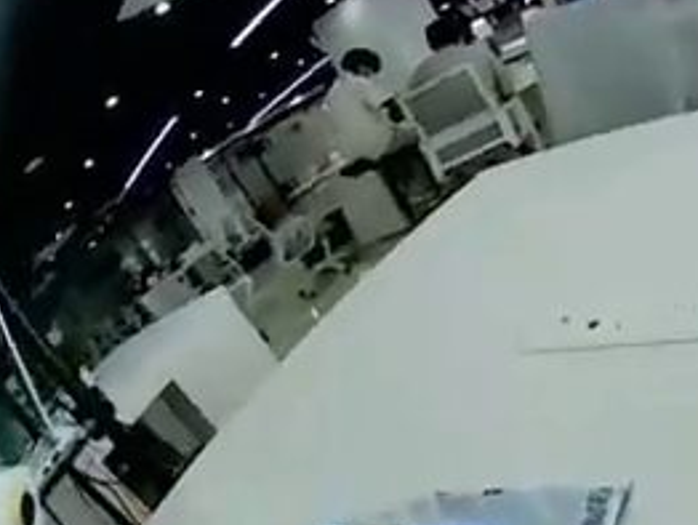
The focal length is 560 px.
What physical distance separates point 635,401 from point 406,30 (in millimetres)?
5618

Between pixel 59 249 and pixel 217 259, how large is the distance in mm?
1894

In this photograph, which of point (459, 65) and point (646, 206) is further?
point (459, 65)

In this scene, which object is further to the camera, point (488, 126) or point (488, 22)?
point (488, 22)

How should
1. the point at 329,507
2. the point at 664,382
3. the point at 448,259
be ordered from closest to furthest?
the point at 664,382, the point at 329,507, the point at 448,259

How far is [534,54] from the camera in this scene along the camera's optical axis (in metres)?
1.078

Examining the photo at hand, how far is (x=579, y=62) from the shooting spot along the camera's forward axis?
3.324ft

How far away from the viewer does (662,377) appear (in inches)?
12.06

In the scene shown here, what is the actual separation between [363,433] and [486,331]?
0.483 feet

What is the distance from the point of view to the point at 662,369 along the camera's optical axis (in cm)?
31.4

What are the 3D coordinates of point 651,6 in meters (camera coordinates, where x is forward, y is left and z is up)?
(0.873, -0.504, 0.515)

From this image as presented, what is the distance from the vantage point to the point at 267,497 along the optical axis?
49.3 cm

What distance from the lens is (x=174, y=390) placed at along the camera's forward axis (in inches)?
77.91

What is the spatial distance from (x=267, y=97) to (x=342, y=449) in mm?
6276

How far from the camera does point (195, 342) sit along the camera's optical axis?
2088mm

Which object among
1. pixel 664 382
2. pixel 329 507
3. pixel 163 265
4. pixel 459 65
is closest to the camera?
pixel 664 382

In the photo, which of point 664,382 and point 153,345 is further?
point 153,345

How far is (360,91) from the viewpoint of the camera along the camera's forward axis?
3580 millimetres

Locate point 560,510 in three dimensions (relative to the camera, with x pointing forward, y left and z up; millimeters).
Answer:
(245, -103, -123)

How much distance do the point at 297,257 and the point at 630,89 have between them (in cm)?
389.3

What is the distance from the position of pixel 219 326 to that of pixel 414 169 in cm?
205.7

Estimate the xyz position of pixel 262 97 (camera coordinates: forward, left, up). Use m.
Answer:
(6.344, 1.089, 1.926)

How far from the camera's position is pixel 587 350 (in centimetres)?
38.2
